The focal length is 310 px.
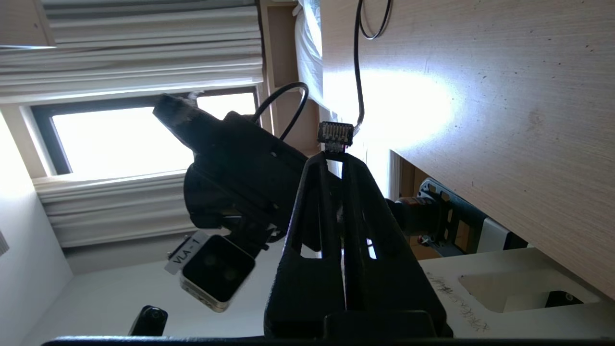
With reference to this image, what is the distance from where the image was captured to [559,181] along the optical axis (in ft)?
0.890

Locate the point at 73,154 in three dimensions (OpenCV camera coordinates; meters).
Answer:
(-1.918, -0.169, 2.509)

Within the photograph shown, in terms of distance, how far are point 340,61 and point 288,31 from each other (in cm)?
147.2

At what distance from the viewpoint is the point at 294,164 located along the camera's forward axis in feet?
0.719

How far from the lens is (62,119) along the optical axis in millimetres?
2399

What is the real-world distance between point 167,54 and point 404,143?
84.06 inches

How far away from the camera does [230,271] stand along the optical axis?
24.2 centimetres

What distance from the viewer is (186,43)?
85.41 inches

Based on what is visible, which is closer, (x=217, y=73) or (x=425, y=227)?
(x=425, y=227)

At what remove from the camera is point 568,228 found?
10.67 inches

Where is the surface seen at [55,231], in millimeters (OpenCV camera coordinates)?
(-2081, 467, 2519)

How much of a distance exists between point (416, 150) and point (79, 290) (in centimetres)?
298.6

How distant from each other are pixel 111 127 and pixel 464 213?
2728 millimetres

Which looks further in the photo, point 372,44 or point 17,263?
point 17,263

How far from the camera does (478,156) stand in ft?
1.210

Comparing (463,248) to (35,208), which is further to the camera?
(35,208)

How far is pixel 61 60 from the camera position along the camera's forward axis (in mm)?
2077
